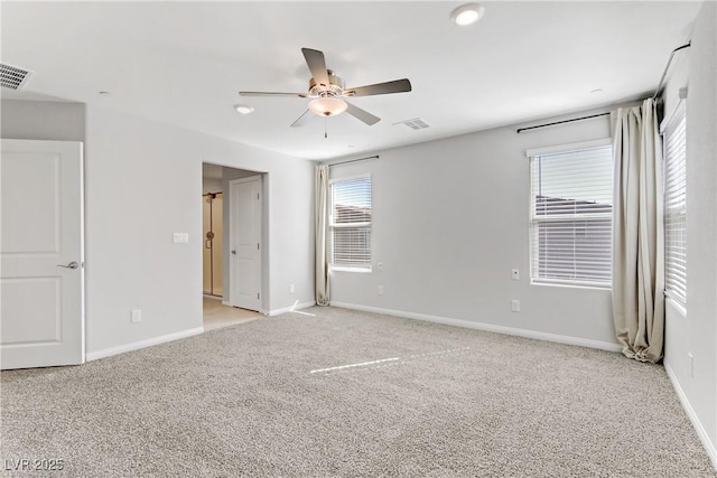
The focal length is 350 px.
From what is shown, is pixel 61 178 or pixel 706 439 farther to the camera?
pixel 61 178

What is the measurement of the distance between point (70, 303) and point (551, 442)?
403 cm

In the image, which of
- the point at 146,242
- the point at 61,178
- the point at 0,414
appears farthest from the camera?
the point at 146,242

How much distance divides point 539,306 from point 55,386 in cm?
463

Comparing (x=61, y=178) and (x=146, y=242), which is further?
(x=146, y=242)

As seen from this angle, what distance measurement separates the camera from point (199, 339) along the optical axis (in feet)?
13.4

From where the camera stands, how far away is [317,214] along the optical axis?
6.00 m

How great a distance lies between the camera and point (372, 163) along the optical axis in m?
5.50

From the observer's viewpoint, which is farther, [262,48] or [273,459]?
[262,48]

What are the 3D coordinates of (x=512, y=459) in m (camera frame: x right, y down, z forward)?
(0.81, 1.17, 1.87)

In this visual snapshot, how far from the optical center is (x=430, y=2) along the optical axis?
6.59ft

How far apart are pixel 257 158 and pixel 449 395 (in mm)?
4004

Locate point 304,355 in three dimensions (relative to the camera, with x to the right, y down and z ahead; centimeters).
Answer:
(-54, 116, 354)

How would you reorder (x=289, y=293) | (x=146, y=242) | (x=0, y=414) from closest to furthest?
(x=0, y=414), (x=146, y=242), (x=289, y=293)

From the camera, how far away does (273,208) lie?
540 cm

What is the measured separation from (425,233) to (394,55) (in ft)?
9.04

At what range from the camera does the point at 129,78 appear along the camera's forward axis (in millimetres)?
2906

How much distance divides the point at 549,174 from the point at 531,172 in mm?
184

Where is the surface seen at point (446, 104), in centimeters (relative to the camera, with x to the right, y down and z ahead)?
(88, -134, 354)

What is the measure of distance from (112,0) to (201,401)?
8.36 feet

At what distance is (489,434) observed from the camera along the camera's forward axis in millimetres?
2102

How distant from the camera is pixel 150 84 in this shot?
119 inches

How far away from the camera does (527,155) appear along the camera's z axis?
4.08 metres
